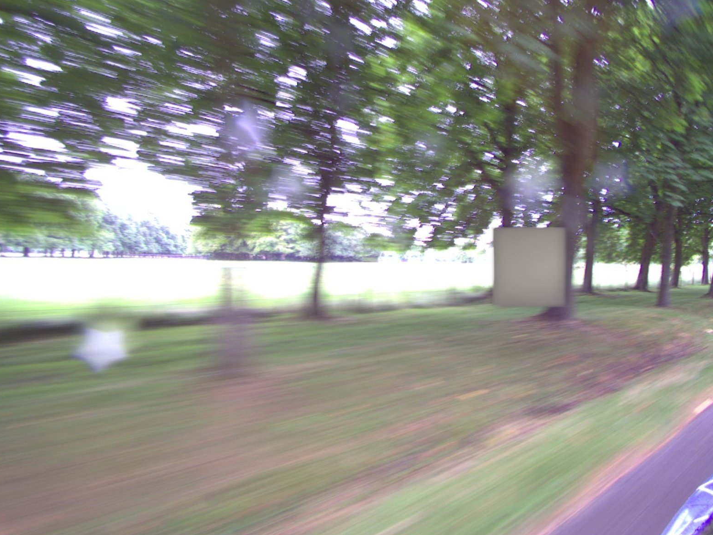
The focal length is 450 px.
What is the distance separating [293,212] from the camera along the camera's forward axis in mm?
16735

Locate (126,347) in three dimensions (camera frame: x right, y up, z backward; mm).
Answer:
(-4197, -1403, -8235)

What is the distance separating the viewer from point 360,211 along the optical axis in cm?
1695

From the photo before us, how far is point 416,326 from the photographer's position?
36.8 ft

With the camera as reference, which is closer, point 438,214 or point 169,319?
point 169,319

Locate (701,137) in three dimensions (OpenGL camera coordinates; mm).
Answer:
(11927, 4337, -15903)

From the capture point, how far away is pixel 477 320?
41.6 feet

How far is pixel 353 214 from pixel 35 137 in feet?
28.4

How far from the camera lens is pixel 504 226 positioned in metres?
19.1

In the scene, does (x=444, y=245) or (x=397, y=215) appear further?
(x=444, y=245)

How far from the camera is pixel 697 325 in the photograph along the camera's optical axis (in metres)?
13.7

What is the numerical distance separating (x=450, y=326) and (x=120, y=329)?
7565 millimetres

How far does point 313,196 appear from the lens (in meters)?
13.6

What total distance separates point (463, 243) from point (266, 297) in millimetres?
11298

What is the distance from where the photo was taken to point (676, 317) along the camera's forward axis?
1417 cm

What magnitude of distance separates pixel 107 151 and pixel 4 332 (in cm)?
443

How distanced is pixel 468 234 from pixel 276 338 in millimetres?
17162

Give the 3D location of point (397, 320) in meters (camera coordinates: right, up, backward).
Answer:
(1.11, -1.39, -12.51)

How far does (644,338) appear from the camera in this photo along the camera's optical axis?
1132 centimetres

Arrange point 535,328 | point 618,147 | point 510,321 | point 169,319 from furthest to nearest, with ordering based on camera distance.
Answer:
point 618,147
point 510,321
point 535,328
point 169,319

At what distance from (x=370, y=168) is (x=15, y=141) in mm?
9207

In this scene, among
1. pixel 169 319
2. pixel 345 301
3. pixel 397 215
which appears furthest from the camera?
pixel 397 215

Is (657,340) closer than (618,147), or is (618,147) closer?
(657,340)
